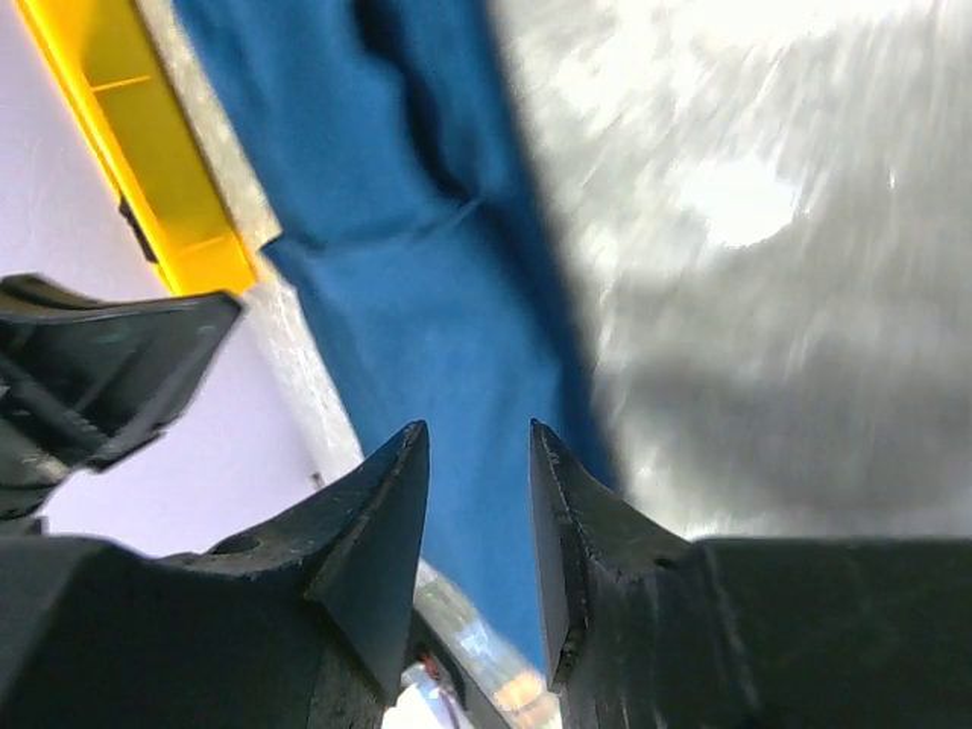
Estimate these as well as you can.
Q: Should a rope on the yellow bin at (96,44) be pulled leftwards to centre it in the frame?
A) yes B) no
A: B
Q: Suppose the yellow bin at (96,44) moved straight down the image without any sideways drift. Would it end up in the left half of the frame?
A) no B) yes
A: B
